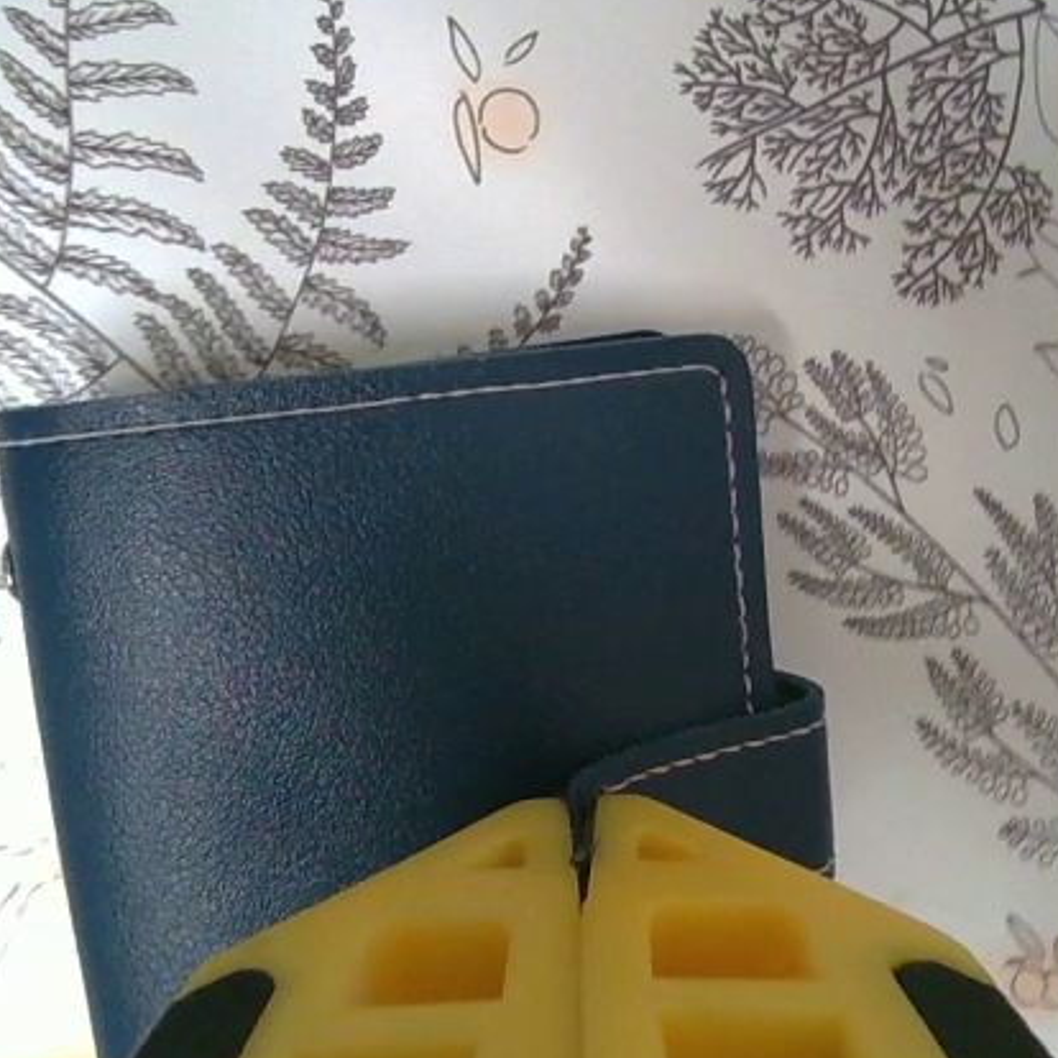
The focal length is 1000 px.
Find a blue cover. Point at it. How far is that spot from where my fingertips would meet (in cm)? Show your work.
Where the fingertips would meet: pixel (579, 852), depth ≈ 9.3 cm
Blue cover: pixel (359, 612), depth ≈ 9.7 cm
Forward = object depth − fingertip depth = 9.7 − 9.3 = 0.4 cm
Right of the fingertips ≈ -2.1 cm
Down from the fingertips ≈ -2.2 cm
Straight-line distance = √(forward² + right² + down²) = √(0.4² + (-2.1)² + (-2.2)²) = 3.1 cm
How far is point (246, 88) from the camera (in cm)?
11.4
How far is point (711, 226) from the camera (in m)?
0.12
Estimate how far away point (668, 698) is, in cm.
10.3
